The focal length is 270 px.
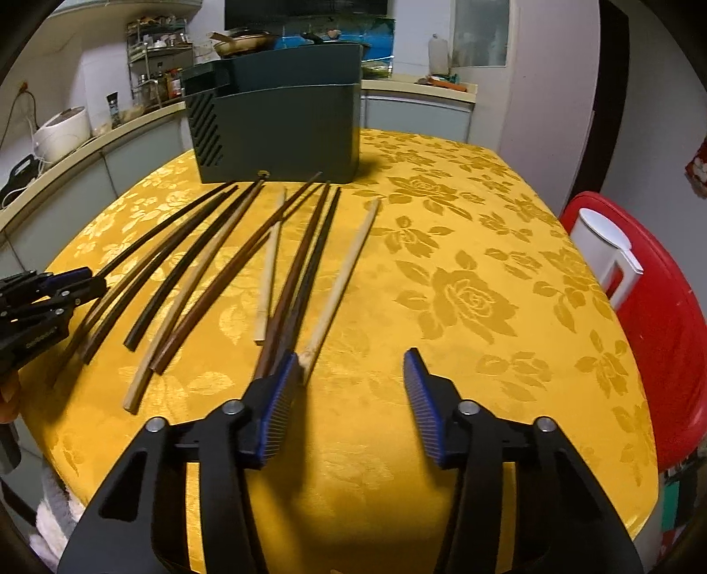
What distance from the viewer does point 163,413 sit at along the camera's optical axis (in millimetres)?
107

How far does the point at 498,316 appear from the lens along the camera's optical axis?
0.159 m

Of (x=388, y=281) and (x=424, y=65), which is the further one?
(x=424, y=65)

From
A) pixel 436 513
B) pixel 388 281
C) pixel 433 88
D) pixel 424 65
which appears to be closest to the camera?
pixel 436 513

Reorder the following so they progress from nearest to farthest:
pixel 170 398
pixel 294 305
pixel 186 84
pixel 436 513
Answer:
pixel 436 513 < pixel 170 398 < pixel 294 305 < pixel 186 84

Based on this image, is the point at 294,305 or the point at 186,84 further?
the point at 186,84

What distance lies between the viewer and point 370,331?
15.2cm

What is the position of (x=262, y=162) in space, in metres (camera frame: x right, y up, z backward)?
(-0.104, 0.150, -0.283)

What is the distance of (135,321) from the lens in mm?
148

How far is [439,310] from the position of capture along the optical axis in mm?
163

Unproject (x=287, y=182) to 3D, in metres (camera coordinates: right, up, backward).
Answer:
(-0.074, 0.125, -0.294)

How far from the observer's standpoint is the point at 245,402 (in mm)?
82

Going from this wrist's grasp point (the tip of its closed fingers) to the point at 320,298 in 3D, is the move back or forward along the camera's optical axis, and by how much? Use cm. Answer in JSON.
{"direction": "forward", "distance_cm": 3.9}

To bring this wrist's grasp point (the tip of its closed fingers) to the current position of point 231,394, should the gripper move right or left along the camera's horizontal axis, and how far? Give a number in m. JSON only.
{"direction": "left", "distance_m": 0.061}

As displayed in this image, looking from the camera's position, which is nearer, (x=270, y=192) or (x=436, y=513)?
(x=436, y=513)

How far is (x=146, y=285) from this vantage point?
0.569 ft

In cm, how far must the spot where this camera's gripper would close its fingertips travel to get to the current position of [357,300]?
4.8

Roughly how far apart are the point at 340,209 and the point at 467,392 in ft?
0.631

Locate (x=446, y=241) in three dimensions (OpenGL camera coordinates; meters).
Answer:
(0.080, 0.041, -0.216)

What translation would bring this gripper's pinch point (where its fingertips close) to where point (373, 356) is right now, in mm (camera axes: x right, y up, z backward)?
(11, 2, -11)

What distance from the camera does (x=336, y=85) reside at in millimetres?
209

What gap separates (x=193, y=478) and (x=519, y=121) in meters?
0.901

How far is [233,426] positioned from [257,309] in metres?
0.095

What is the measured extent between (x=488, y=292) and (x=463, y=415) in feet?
0.413

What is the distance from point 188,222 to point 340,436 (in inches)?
9.35

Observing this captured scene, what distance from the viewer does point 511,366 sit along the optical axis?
0.436 ft

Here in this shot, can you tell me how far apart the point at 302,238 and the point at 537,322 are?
0.186m
